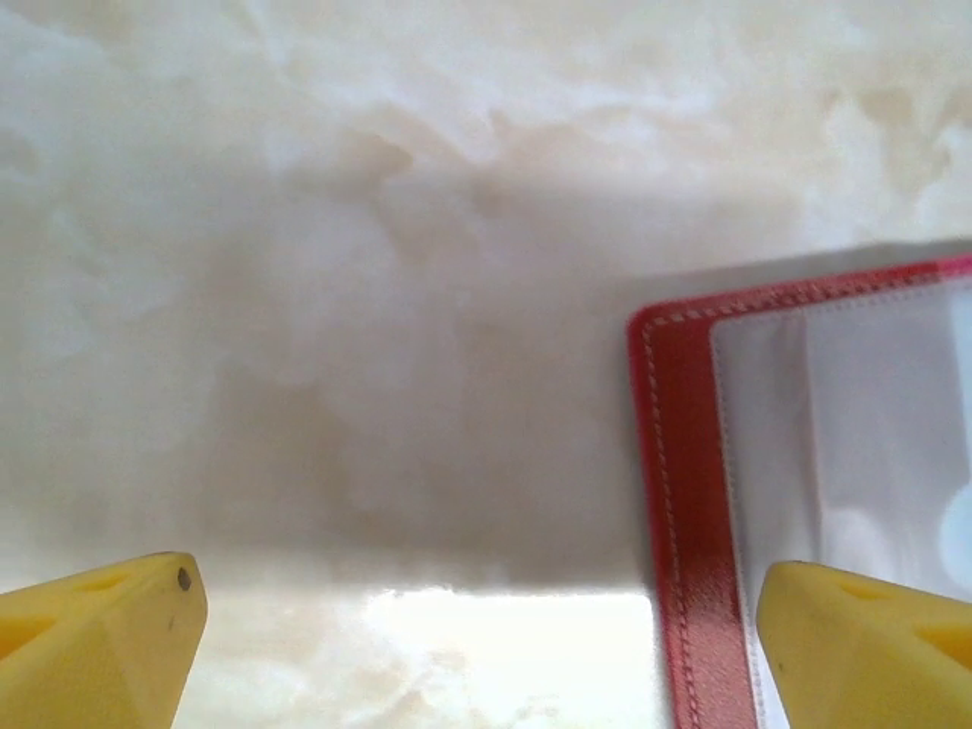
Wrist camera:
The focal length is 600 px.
End effector frame, image vertical: up or down toward the small red leather-like folding wallet at [805, 406]? Tell me briefly.
Answer:
Direction: up.
What's the fingertip-to-target distance if the target is the red card holder at [670, 334]? Answer in a sentence.
Answer:
It measures 6cm.
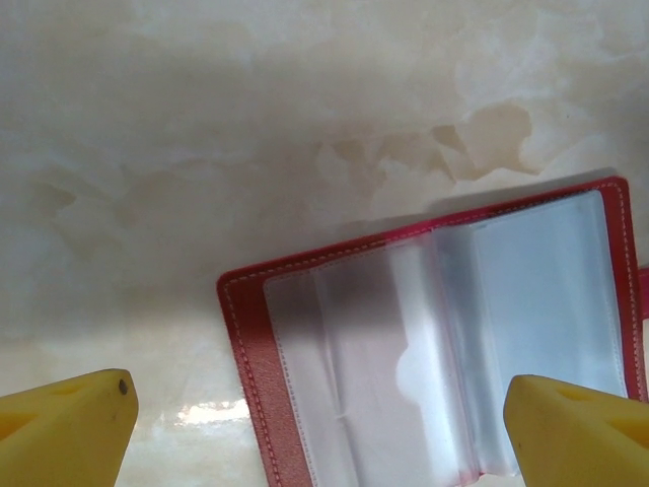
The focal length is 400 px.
End effector frame, image vertical: up or down toward the red card holder at [291, 464]? Tell me briefly.
Answer:
Direction: down.
What's the fingertip-to-target distance if the target is the small red leather-like folding wallet at [381, 345]? Answer in a sentence.
Answer:
It measures 6cm.
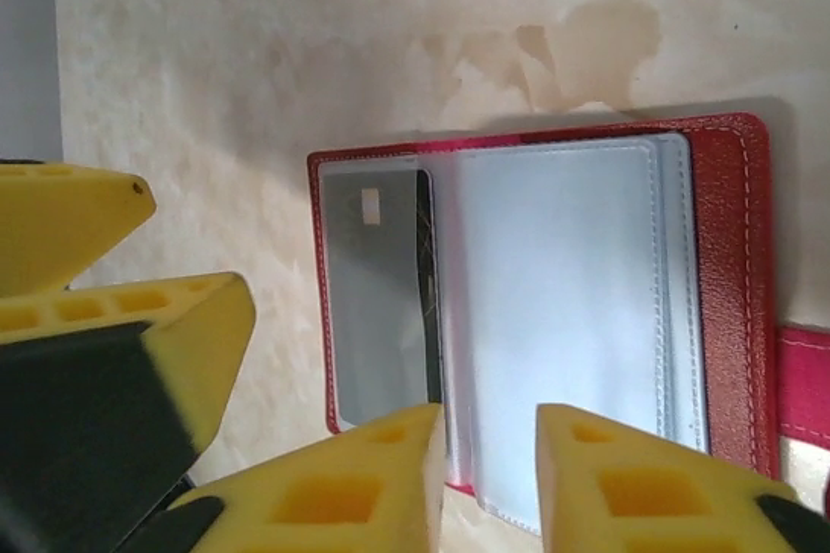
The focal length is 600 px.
What's the fingertip-to-target distance if the target is the wallet at [586, 268]? Answer in a sentence.
Answer:
It measures 5cm.
